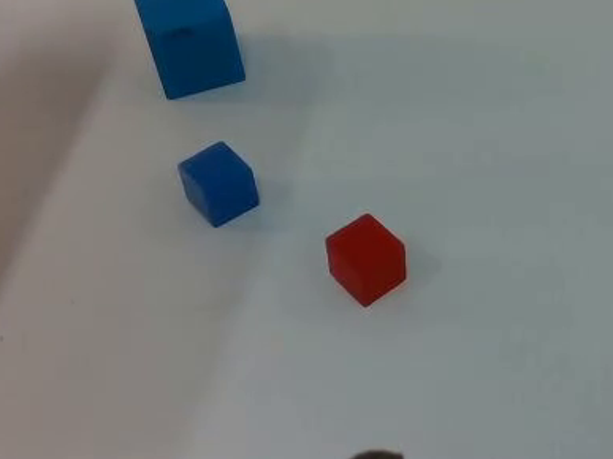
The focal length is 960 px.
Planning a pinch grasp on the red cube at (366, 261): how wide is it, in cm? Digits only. 3.9
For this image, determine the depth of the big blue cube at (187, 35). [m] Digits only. 0.568
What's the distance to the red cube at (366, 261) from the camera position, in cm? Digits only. 47.3
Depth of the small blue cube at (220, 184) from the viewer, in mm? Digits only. 511
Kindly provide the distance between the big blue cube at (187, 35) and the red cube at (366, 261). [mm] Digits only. 198
